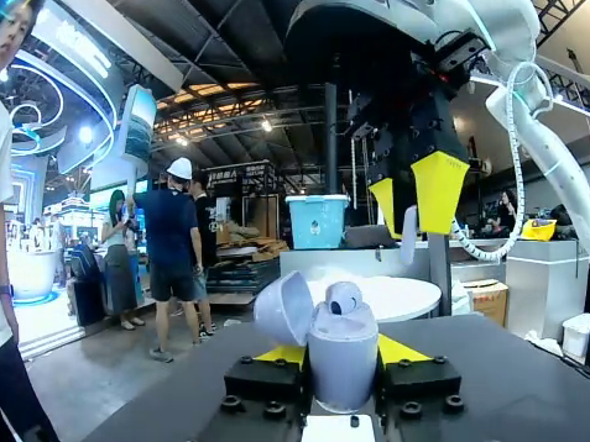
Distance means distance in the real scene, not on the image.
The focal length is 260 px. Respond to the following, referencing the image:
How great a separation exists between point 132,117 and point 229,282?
8.251ft

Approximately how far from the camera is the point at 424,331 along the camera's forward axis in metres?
0.491

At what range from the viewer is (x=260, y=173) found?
6125mm

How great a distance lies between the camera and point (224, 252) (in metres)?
3.156

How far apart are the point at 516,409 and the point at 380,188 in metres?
0.321

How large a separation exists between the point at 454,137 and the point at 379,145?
6.0cm

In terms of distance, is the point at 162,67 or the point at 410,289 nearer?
the point at 410,289

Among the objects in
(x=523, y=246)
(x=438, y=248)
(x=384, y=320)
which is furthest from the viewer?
(x=523, y=246)

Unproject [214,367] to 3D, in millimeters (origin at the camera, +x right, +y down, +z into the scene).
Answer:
(-156, 256, 402)

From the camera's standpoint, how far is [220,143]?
254.18 inches

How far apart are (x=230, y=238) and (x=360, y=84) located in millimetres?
3477

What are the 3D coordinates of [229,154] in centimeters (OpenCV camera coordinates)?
(-173.6, -170.7, 649.1)

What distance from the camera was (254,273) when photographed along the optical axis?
10.002ft

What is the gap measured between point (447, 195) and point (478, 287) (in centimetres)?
244.1

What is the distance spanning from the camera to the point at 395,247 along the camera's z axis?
136.2cm

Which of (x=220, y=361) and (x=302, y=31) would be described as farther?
(x=220, y=361)

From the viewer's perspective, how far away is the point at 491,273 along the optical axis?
196.8 cm

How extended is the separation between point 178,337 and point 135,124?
105.77 inches

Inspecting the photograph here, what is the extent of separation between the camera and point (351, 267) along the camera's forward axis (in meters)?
1.376

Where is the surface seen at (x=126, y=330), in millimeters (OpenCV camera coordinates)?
(-1932, 1131, 2264)

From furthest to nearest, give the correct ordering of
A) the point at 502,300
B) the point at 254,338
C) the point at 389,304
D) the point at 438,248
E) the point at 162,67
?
the point at 162,67, the point at 502,300, the point at 438,248, the point at 389,304, the point at 254,338

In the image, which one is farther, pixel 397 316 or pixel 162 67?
pixel 162 67

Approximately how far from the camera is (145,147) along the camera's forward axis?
3240mm
